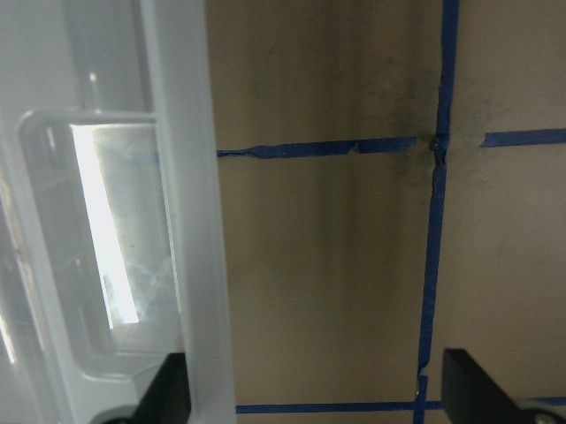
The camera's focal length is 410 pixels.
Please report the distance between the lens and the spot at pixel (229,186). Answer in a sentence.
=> I'd estimate 30.4 centimetres.
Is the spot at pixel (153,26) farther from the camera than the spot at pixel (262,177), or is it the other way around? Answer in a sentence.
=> The spot at pixel (262,177) sits farther back.
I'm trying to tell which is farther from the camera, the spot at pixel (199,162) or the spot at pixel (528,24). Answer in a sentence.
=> The spot at pixel (528,24), it's more distant.
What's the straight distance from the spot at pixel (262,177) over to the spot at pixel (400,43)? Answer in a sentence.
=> They're about 12.9 centimetres apart.
